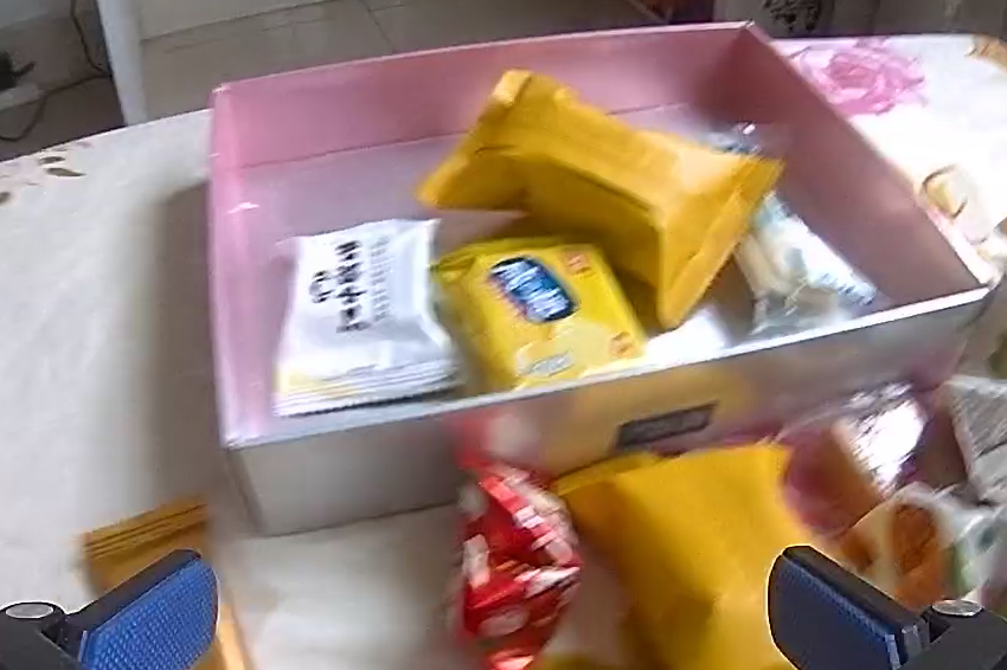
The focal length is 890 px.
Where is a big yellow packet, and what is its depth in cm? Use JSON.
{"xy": [604, 189], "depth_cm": 31.0}
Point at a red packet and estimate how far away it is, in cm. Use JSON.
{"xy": [510, 574], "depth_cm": 22.1}
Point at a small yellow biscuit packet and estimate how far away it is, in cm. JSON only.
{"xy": [539, 308], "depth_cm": 29.1}
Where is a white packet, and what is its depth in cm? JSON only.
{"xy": [367, 314], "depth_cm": 30.1}
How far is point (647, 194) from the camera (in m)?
0.307
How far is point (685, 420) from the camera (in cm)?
26.8
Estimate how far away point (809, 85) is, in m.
0.361
